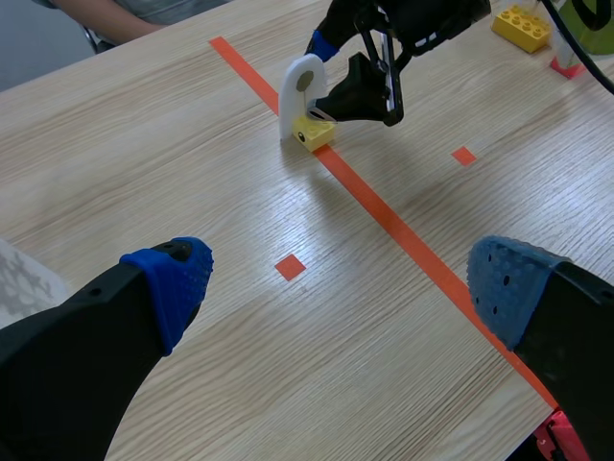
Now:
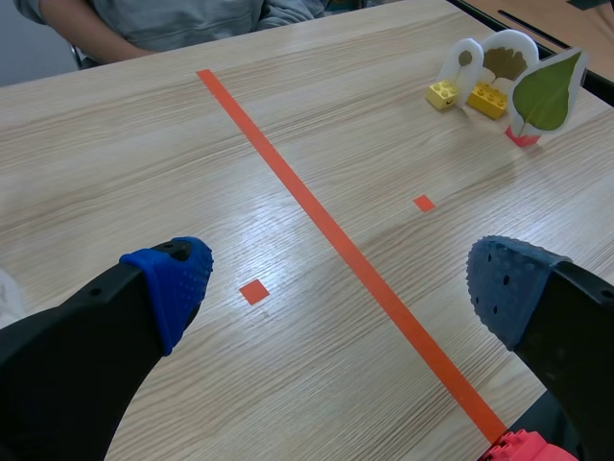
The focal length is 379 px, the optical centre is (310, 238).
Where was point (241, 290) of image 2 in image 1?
[276, 267]
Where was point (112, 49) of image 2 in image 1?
[124, 28]
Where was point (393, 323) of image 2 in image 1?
[439, 288]
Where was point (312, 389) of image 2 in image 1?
[357, 362]
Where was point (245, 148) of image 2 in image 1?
[266, 117]
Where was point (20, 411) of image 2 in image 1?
on the gripper
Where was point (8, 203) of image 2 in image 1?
[43, 199]
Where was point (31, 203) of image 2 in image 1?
[64, 197]
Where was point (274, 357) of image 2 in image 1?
[317, 332]
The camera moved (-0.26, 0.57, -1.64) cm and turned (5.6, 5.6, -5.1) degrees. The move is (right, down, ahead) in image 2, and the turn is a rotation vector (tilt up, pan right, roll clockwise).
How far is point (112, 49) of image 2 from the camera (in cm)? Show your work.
Match in image 1: (124, 28)
Lens distortion: small
Without the rotation = (124, 28) rotated by (-5.6, -5.6, 5.1) degrees = (105, 48)
Parallax in x = 105 − 112 = -7 px, too small to triangulate
Depth by eye ≈ 66.5 cm
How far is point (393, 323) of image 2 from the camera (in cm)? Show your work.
Match in image 1: (439, 288)
Lens distortion: small
Without the rotation = (439, 288) rotated by (-5.6, -5.6, 5.1) degrees = (394, 334)
Parallax in y = 334 − 323 = 11 px
Pixels from centre = 334 − 238 = 96 px
Depth = (focal length × move down − pixels from centre × move ahead) / parallax = (379 × 0.57 − 96 × (-1.64)) / 11 = (216.03 − (-157.44)) / 11 = 373.47 / 11 = 34.0 cm
